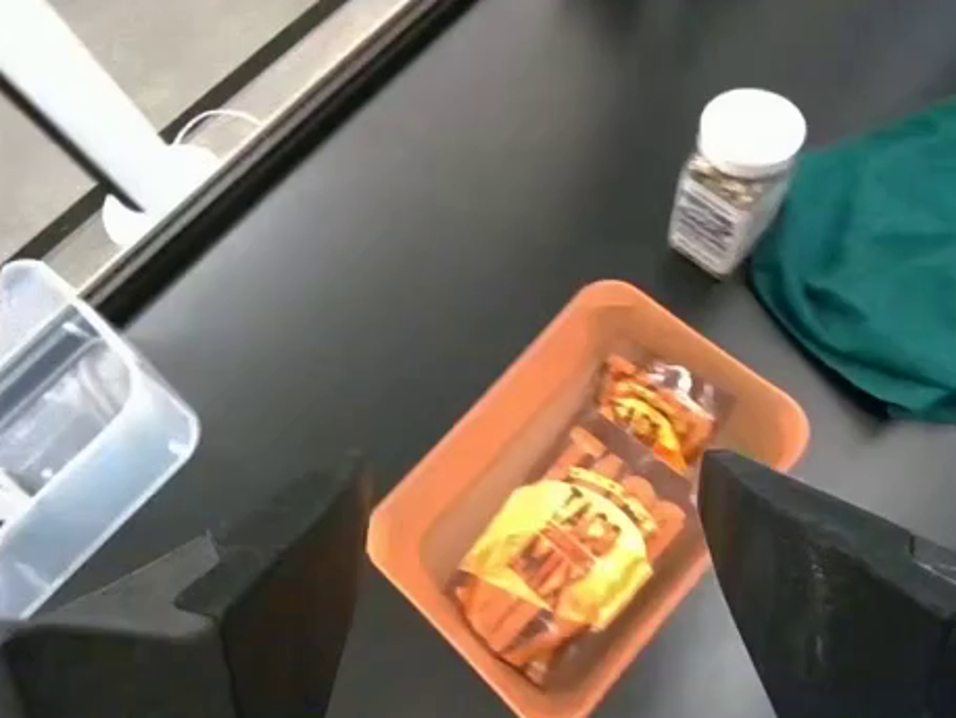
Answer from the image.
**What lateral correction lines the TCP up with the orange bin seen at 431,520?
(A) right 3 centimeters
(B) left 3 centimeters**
B

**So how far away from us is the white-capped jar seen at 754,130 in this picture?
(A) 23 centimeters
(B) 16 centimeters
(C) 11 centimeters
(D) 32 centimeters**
D

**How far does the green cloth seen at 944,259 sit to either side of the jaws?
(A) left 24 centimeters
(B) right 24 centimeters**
B

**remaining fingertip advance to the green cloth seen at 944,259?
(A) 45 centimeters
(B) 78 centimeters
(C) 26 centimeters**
C

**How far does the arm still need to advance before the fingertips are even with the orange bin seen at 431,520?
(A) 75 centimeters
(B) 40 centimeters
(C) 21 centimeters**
C

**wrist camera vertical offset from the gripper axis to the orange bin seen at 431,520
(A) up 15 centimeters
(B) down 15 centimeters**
B

